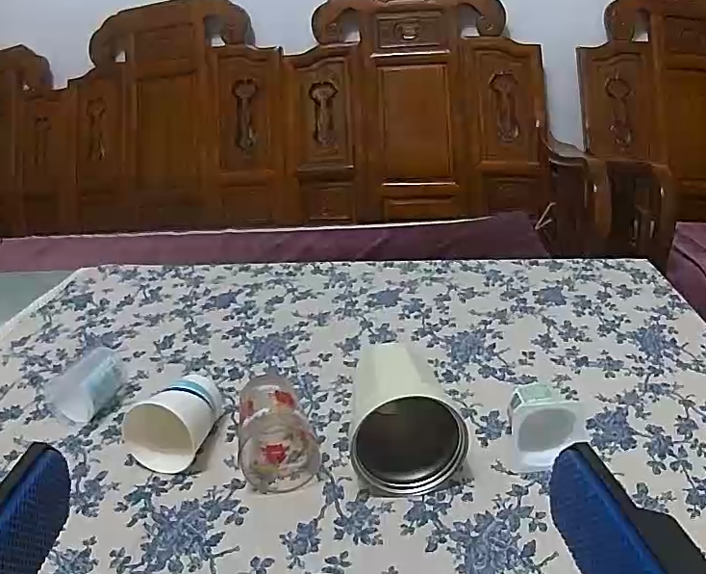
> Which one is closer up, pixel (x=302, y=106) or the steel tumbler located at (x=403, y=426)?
The steel tumbler located at (x=403, y=426)
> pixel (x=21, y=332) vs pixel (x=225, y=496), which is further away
Pixel (x=21, y=332)
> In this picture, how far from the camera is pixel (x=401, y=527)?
41.7cm
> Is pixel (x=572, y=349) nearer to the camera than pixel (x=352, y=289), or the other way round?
Pixel (x=572, y=349)
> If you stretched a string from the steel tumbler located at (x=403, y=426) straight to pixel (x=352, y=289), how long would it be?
40.0cm
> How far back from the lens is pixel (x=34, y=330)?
77.1cm
